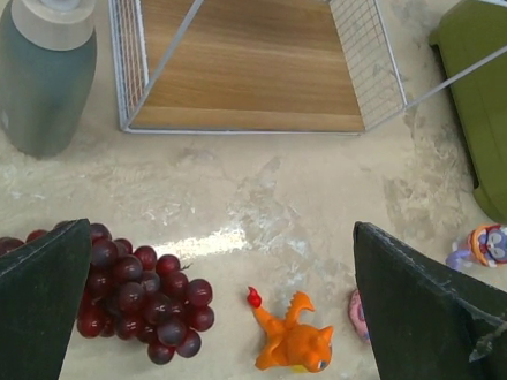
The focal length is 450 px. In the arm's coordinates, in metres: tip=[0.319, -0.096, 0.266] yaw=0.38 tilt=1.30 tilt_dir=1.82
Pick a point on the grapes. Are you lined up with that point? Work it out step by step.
Grapes: at (140, 296)
Spot straight below the gripper: (103, 297)
Offset right in the picture ~ 0.022 m
Offset up in the picture ~ 0.000 m
Picture right, in the arm's axes = (cos(yaw), sin(yaw)) = (cos(0.38), sin(0.38)) = (0.929, 0.371)
Picture up, in the arm's axes = (-sin(yaw), cos(yaw)) = (-0.371, 0.929)
Move = offset right * picture right + offset up * picture up = 0.022 * (0.929, 0.371) + 0.000 * (-0.371, 0.929) = (0.020, 0.008) m
Target = tip + move = (0.319, -0.096) + (0.020, 0.008) = (0.339, -0.088) m
Length of the move = sqrt(0.020**2 + 0.008**2) = 0.022 m
Lined up (within 0.02 m)? 0.022 >= 0.02, so no
